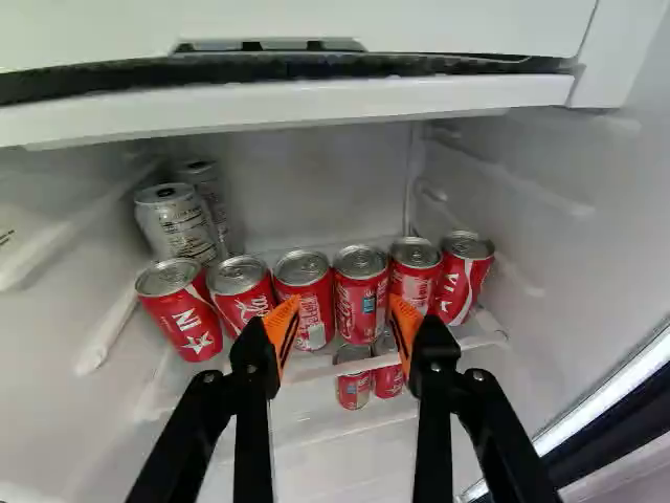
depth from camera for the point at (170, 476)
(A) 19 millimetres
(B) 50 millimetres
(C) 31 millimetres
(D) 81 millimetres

D

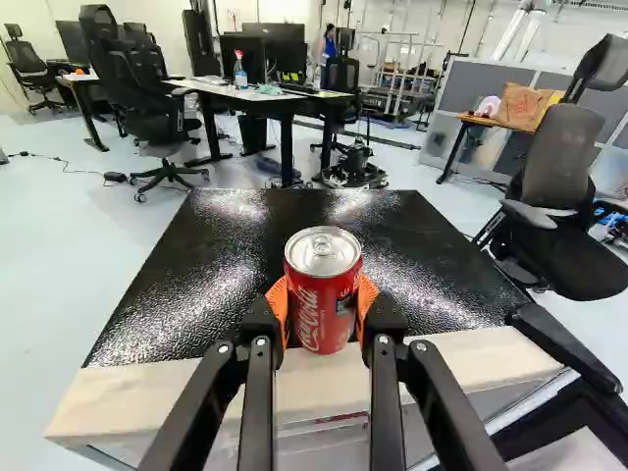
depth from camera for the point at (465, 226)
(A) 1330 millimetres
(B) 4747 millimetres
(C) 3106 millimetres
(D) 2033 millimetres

D

